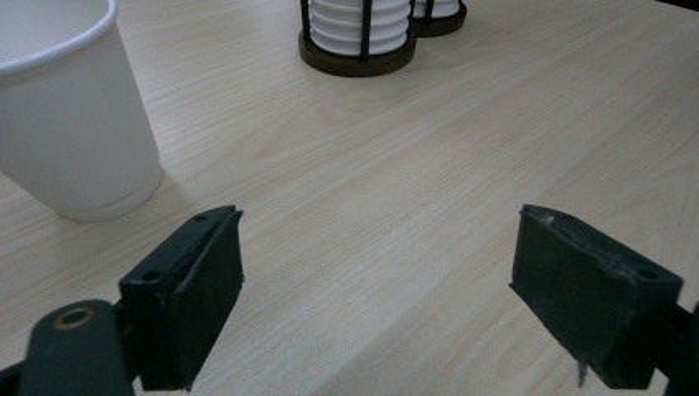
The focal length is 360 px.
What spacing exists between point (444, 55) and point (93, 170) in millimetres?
283

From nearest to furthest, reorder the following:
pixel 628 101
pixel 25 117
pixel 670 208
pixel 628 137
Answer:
1. pixel 25 117
2. pixel 670 208
3. pixel 628 137
4. pixel 628 101

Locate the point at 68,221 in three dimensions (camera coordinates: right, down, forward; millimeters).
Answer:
(-151, 12, 191)

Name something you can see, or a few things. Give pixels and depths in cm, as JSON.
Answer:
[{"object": "single cup", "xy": [70, 124], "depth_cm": 14.5}]

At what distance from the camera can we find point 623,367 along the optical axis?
0.215ft

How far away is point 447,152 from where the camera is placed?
0.761ft

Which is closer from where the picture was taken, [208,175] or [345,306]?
[345,306]

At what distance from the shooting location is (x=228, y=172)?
0.713ft

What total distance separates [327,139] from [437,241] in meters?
0.103

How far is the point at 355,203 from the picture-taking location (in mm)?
201

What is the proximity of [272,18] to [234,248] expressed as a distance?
0.352 m

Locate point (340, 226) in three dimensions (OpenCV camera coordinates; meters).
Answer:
(-0.005, 0.015, 0.190)

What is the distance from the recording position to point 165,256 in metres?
0.071

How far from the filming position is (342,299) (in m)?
0.162

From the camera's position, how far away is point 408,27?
0.985 ft

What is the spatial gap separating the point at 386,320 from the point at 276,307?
0.049 m

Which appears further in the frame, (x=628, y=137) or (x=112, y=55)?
(x=628, y=137)

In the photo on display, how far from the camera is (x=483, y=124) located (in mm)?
253
